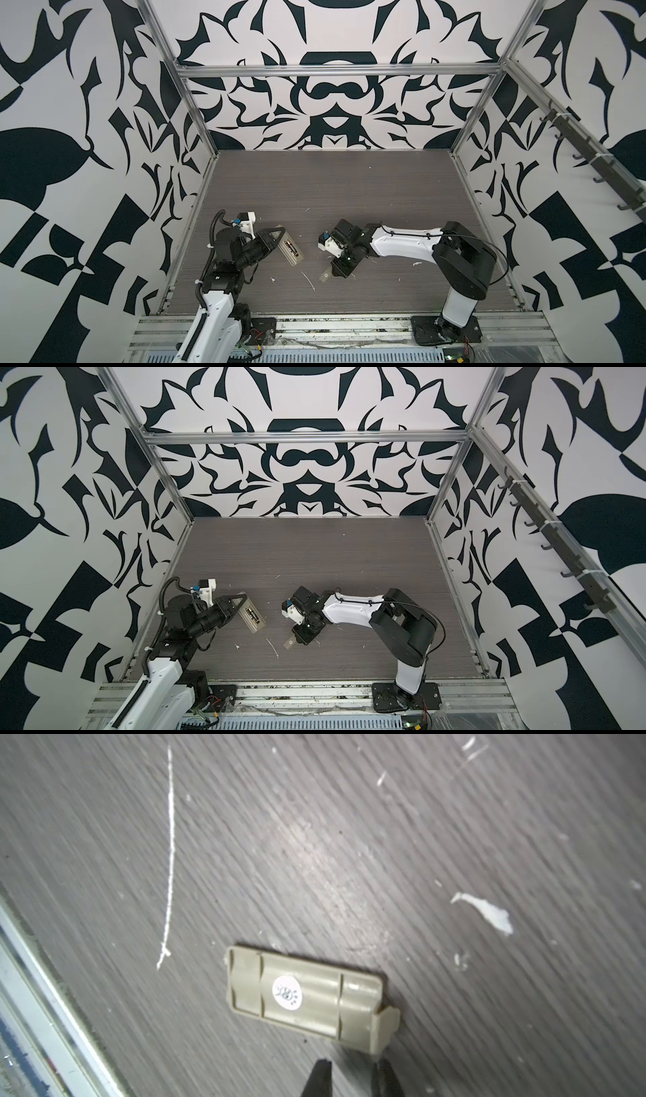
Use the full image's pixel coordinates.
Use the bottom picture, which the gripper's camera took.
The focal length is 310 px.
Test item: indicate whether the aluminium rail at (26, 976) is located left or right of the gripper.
left

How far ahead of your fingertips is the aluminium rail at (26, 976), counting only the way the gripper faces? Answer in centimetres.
6.9

